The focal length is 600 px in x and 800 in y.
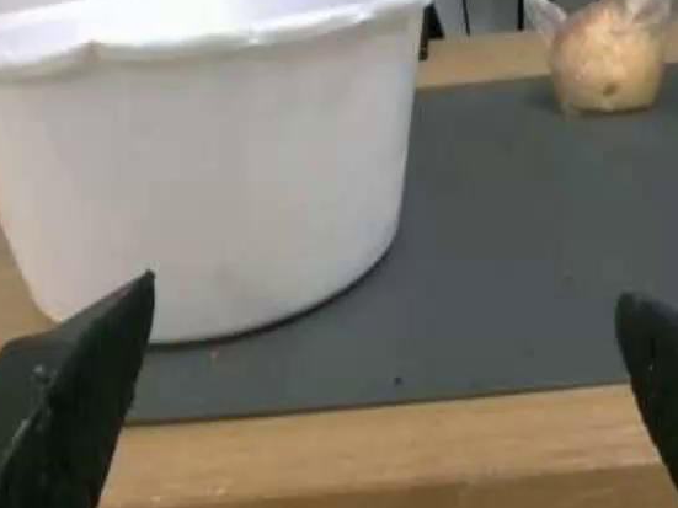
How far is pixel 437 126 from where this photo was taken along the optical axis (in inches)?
18.45

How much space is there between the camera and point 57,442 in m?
0.089

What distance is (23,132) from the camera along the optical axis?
21.7 cm

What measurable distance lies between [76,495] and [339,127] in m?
0.158

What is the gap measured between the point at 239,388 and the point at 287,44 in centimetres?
9.6

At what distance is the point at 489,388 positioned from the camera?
21.5cm

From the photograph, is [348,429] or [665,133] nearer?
[348,429]

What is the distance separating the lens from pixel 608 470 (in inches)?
7.22

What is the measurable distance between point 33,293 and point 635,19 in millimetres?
418

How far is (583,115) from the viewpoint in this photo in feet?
1.500

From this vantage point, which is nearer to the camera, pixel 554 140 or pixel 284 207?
pixel 284 207

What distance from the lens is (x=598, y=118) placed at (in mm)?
449

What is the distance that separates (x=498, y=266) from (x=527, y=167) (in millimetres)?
117

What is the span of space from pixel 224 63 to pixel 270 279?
0.071 m

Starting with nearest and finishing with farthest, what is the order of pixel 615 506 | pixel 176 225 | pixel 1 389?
pixel 1 389, pixel 615 506, pixel 176 225

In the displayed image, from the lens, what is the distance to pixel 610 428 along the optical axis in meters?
0.196

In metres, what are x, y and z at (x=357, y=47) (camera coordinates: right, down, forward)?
(0.007, -0.056, 0.224)

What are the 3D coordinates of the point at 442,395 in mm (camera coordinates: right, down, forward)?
(37, 38, 215)

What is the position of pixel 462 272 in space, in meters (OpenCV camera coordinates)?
(0.058, 0.007, 0.283)

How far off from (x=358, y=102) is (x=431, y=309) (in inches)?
2.93

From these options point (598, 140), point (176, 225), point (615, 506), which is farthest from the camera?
point (598, 140)

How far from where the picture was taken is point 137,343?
12.2 cm

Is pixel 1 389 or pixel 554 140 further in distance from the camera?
pixel 554 140
